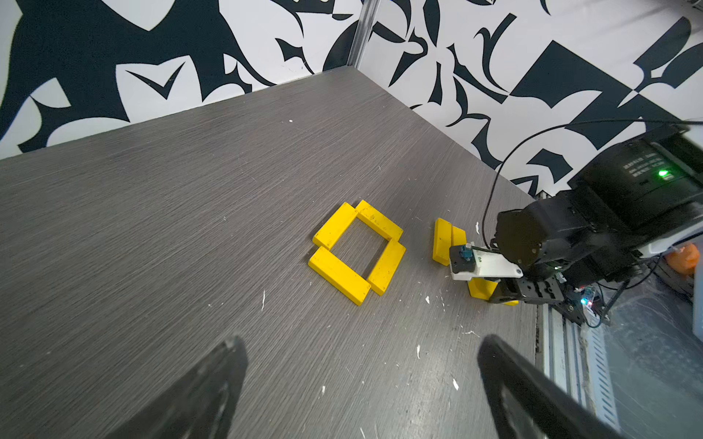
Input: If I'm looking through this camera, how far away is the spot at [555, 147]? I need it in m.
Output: around 0.687 m
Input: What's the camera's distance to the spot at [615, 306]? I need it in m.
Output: around 0.540 m
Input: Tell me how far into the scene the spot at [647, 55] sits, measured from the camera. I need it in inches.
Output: around 20.5 in
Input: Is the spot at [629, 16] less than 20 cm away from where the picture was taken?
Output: no
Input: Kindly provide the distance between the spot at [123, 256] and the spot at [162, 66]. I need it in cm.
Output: around 28.8 cm
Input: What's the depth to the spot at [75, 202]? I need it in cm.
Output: around 28.9 cm
